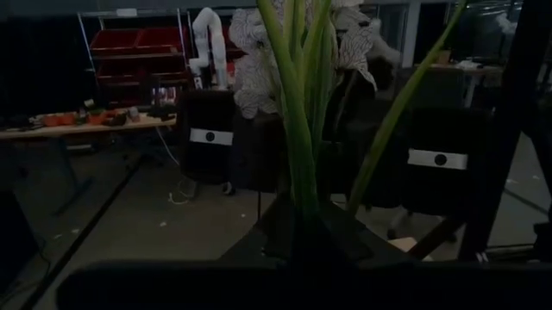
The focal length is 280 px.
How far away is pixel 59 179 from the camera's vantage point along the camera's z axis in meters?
3.14

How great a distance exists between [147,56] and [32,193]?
1.96 metres

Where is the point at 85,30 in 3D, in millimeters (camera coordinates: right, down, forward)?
(-2351, -1560, 3381)

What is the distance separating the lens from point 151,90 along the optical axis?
2.81 m

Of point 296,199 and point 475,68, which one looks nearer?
point 296,199

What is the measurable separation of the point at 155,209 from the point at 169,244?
1.805 feet

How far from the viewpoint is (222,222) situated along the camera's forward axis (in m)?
2.30

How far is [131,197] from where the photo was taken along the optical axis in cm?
272.9

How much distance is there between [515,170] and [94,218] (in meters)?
4.18

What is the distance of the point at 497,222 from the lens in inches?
85.58

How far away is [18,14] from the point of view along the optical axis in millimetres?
3226

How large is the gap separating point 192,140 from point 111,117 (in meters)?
2.59

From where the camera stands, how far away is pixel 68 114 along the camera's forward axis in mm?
2428

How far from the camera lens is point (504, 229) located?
2.09m

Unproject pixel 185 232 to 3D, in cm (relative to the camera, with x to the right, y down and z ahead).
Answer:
(-72.7, 59.0, 220.3)

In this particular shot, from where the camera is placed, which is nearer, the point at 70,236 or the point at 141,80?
the point at 70,236

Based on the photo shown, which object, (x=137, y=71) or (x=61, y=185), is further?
(x=137, y=71)

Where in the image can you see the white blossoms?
(260, 78)
